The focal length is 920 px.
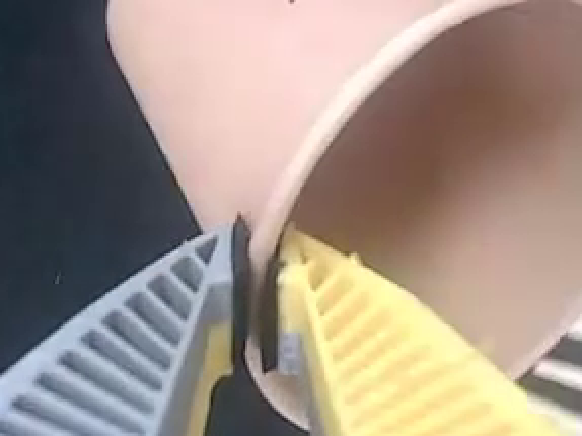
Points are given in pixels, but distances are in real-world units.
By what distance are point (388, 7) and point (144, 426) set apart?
68mm

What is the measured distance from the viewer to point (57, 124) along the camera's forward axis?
258mm

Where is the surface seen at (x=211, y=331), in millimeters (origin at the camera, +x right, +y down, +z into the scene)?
(-10, 14, 117)

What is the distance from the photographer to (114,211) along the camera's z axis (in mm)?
264

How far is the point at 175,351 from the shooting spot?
107mm

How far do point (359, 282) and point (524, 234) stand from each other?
0.074 m

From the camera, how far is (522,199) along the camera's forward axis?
18.3 cm

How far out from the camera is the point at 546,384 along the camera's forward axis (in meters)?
0.272

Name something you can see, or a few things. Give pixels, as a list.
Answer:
- paper cup [386,142]

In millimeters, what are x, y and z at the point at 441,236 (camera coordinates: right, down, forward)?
(32, 4, 194)

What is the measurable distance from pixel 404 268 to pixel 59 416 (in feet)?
0.364

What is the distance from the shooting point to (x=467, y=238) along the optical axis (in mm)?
191

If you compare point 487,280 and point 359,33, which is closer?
point 359,33

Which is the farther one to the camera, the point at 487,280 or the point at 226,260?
the point at 487,280

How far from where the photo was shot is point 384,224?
0.198m

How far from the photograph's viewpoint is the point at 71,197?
10.38 inches

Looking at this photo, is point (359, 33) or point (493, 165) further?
point (493, 165)

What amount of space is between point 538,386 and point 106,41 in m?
0.157
